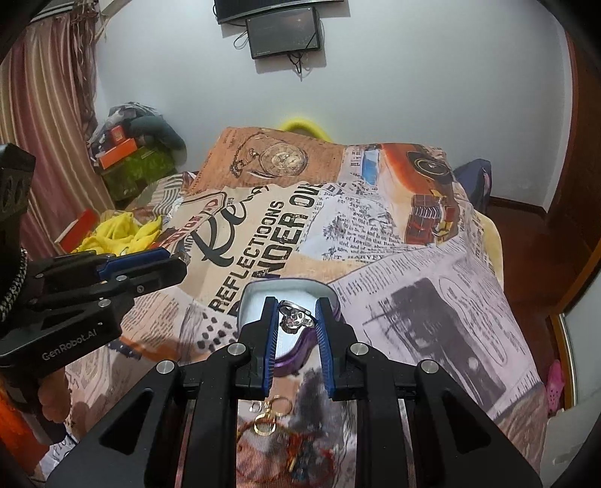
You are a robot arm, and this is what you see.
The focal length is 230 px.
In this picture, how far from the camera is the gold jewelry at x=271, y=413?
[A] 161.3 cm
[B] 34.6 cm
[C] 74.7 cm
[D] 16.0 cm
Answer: D
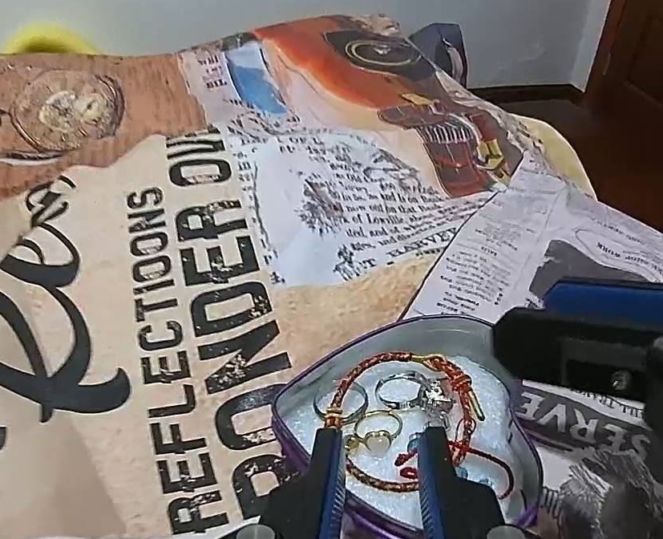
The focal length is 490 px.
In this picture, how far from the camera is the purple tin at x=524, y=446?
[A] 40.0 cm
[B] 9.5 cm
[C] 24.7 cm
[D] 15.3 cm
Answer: D
